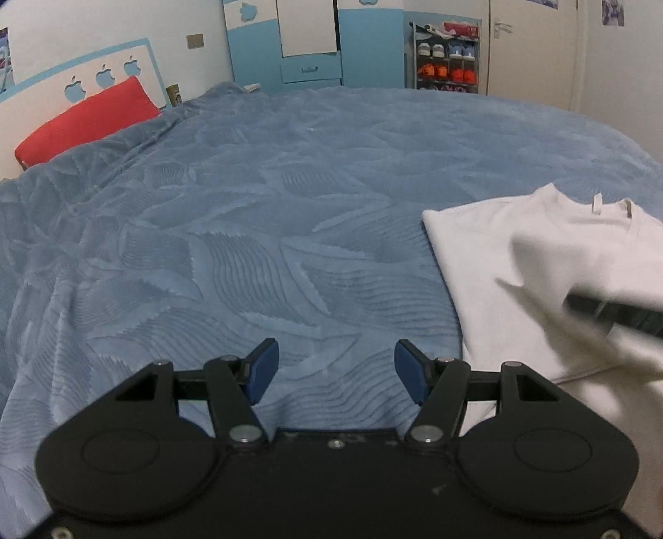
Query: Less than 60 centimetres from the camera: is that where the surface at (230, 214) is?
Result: Yes.
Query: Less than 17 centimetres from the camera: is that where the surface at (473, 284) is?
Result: No.
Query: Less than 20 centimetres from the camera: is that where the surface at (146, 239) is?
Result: No.
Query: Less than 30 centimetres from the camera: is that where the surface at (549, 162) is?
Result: No.
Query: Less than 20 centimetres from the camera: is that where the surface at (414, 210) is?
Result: No.
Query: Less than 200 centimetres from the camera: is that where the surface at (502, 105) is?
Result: Yes.
